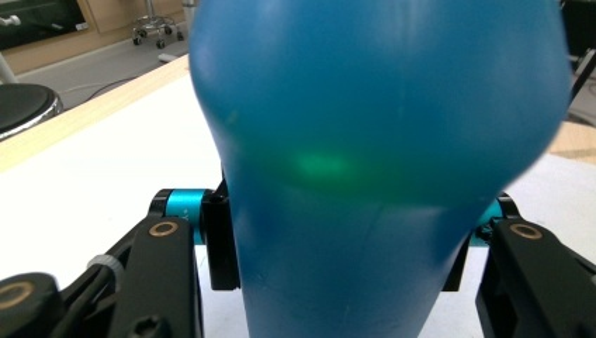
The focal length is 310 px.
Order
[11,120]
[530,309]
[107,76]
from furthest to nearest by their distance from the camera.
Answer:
[107,76], [11,120], [530,309]

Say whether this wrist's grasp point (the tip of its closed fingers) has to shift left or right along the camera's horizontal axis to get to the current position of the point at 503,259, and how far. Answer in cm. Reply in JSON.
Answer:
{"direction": "right", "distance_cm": 3.3}

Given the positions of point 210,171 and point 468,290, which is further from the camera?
point 210,171

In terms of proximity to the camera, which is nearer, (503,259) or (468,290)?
(503,259)

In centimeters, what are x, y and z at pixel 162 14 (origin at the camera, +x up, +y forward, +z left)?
(122.2, 240.8, 108.0)

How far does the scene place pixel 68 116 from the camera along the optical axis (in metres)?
0.360

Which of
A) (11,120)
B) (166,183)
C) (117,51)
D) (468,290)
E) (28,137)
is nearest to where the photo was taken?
(468,290)

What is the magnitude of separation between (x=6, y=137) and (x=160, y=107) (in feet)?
1.904

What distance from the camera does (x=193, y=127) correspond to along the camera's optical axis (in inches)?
12.19

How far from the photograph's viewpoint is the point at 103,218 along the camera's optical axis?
0.711ft

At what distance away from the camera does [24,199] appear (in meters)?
0.230

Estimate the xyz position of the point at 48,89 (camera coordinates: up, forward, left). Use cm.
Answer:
(21.8, 83.1, 68.6)

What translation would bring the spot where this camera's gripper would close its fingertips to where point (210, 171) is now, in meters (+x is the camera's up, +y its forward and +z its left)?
(0.006, 0.145, 0.084)

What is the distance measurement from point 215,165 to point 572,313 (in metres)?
0.248

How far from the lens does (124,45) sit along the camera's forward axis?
86.85 inches

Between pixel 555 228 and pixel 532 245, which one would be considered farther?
pixel 555 228

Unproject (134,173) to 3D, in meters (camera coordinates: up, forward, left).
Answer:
(-0.004, 0.254, 0.137)

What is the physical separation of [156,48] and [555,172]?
2.424 metres

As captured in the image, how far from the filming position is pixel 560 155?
0.309 meters

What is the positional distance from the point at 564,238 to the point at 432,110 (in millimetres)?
249

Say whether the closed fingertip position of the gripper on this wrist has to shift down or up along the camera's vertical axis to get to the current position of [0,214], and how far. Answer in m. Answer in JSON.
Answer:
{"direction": "down", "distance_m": 0.025}

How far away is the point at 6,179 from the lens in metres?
0.246

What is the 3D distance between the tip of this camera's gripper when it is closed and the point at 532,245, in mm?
65

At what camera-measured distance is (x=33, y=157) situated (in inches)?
10.60

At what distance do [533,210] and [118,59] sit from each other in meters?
2.371

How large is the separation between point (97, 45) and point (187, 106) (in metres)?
2.329

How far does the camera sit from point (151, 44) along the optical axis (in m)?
2.230
